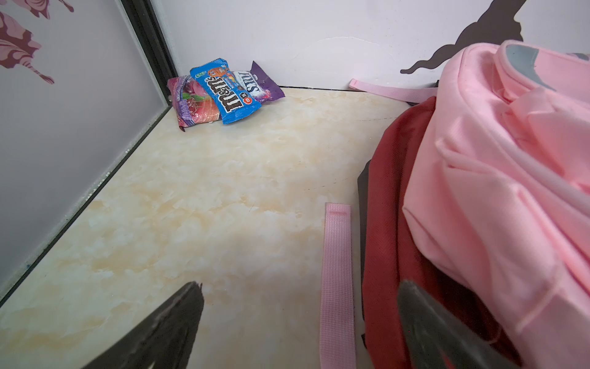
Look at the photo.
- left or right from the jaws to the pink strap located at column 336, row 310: Right
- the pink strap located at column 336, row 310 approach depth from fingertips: 0.04 m
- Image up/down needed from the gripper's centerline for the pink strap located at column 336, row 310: Down
